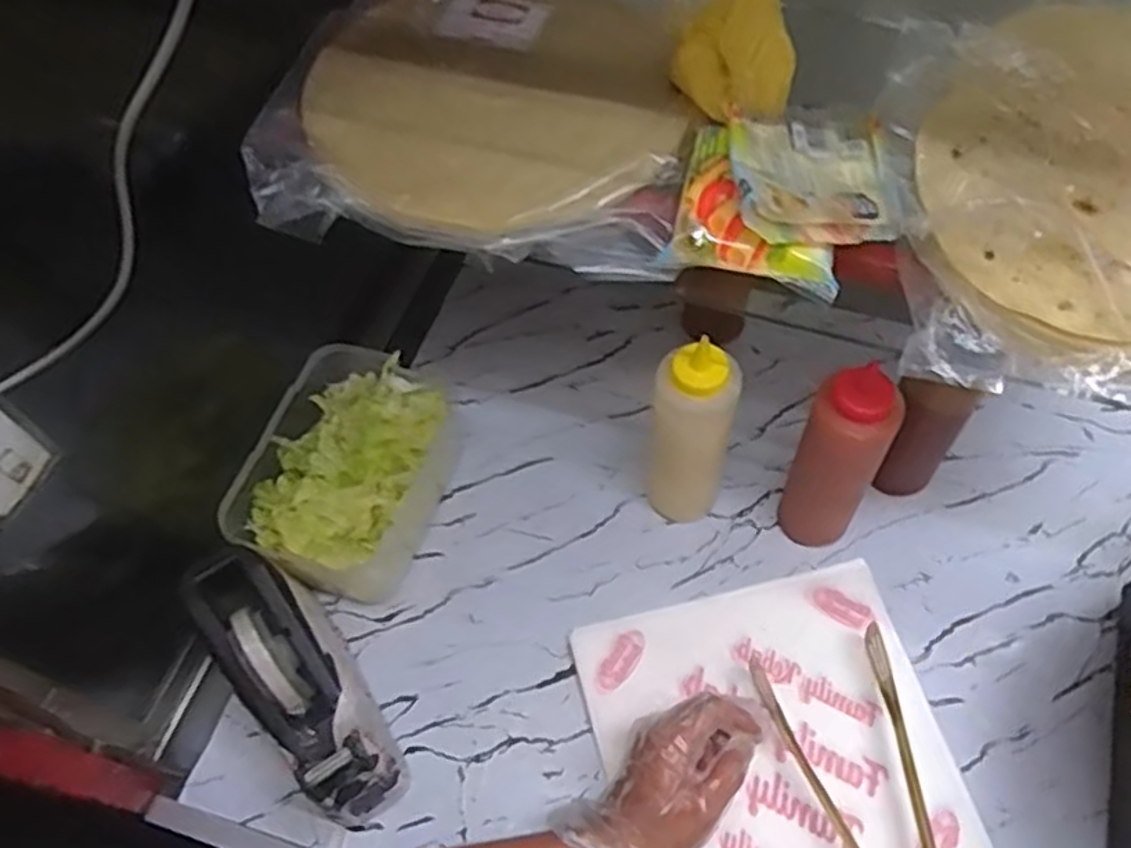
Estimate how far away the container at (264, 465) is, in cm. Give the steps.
Endpoints: (391, 353), (275, 563)
Physical size ≈ 20.2 cm
Size in the image = √((391 - 275)² + (563 - 353)²) = 240 px
Focal length ≈ 820 px
Distance from the camera = focal length × physical size / size in the image = 820 × 20.2 / 240 = 69.0 cm
